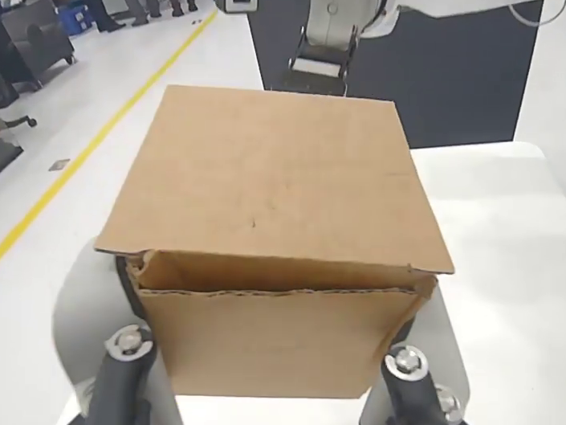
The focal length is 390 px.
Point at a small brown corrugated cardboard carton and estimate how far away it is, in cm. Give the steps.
Position in the image: (276, 230)
Edge pixels: (99, 235), (448, 255)
Size in pixels = √((448 - 99)² + (255 - 235)²) = 350 px
True size ≈ 8.1 cm
Depth = focal length × true size / size in pixels = 390 × 8.1 / 350 = 9.0 cm
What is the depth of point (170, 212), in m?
0.09
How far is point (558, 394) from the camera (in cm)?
33.1
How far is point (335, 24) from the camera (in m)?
0.30
